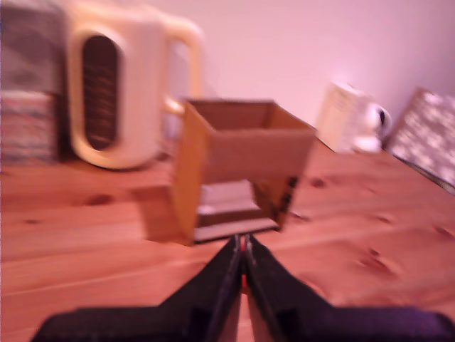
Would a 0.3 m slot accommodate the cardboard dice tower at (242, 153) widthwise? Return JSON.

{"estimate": true}

